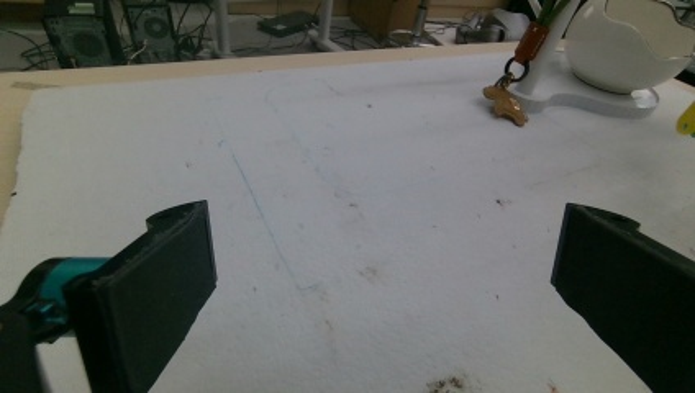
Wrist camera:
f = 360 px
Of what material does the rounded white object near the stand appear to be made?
It appears to be made of smooth, hard plastic.
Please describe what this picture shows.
The picture shows a pair of dark gripper jaws above a marked white work surface, with a brown charm hanging from a white stand beside a rounded white object, and cables and equipment in the background.
please estimate depth for the white rounded shell at pixel column 630, row 41
Round it. Reply in plain English.
38 cm.
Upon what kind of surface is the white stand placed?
It is placed on a flat, white tabletop covering that bears stains and faint marks.
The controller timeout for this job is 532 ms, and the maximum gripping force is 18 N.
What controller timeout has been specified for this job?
532 ms
